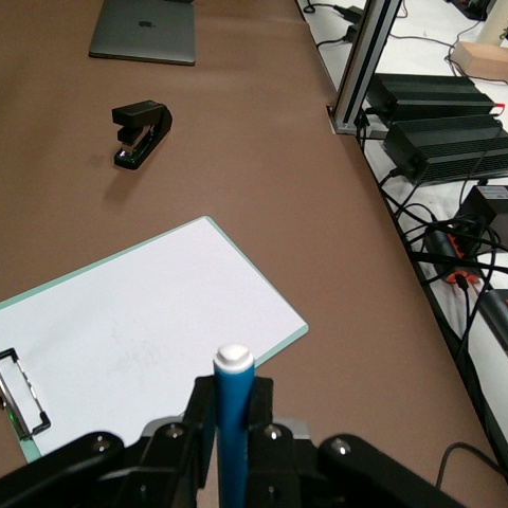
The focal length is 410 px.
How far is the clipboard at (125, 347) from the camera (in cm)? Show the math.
Real size ≈ 31.2 cm
Opposite edges: (0, 401), (271, 285)
Size in the image = sqrt((271 - 0)^2 + (401 - 285)^2) = 295 px
Distance = focal length * real size / size in the image = 410 * 31.2 / 295 = 43.4 cm
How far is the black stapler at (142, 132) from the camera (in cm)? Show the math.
Real size ≈ 8.3 cm
Opposite edges: (141, 103), (144, 159)
Size in the image = sqrt((144 - 141)^2 + (159 - 103)^2) = 56 px
Distance = focal length * real size / size in the image = 410 * 8.3 / 56 = 60.8 cm
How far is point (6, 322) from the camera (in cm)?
43.6
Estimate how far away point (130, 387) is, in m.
0.414
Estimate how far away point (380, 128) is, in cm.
83.6
